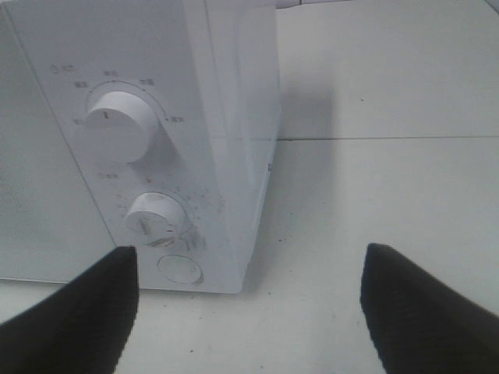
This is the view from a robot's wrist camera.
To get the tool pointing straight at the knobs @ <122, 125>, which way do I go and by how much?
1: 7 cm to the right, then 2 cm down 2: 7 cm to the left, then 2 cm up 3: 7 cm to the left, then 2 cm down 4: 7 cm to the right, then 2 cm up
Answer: 2: 7 cm to the left, then 2 cm up
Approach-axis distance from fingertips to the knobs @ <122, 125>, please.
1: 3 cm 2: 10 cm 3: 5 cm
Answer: 2: 10 cm
